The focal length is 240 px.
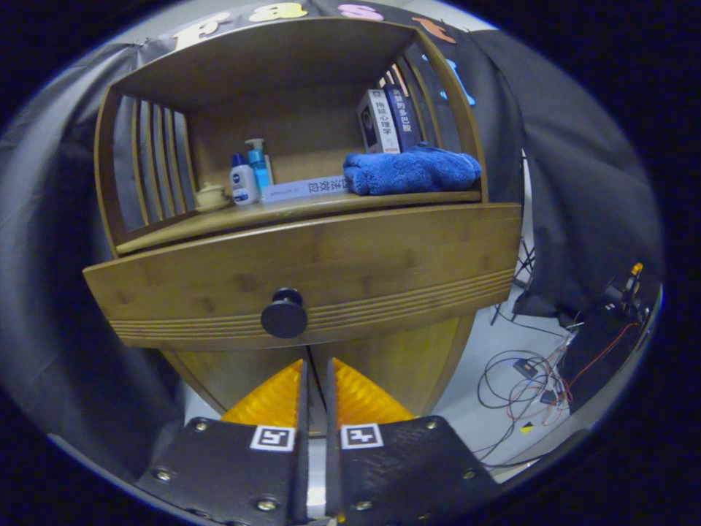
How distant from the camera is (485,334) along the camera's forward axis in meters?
1.002

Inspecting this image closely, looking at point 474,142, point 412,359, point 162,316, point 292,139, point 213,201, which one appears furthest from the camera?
point 292,139

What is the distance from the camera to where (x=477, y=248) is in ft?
0.774

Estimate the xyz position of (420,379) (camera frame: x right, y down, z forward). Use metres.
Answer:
(0.153, 0.269, 0.423)

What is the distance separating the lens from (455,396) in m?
0.698

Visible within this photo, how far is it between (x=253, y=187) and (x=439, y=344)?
538 millimetres

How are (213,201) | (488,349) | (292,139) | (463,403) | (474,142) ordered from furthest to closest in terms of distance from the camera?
(488,349) > (463,403) > (292,139) > (213,201) > (474,142)

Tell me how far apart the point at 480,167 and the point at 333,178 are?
276 mm

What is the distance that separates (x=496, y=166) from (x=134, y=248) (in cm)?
111.9

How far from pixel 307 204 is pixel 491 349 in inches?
42.84

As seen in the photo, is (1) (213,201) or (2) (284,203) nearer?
(2) (284,203)

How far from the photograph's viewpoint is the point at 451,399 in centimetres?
68.5

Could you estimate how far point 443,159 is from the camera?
261mm

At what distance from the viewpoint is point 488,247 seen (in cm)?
23.8

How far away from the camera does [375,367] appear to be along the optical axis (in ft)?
1.238

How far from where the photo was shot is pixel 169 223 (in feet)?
1.286

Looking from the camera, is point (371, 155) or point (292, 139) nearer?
point (371, 155)

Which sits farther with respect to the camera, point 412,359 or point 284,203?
point 412,359

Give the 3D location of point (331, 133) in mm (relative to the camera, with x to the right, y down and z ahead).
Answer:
(-38, -403, 558)

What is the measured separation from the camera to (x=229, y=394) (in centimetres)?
34.4

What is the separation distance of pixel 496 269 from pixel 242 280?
285 millimetres

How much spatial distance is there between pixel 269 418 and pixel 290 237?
0.531 ft

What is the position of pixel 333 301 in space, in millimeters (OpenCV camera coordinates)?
(-16, 43, 233)
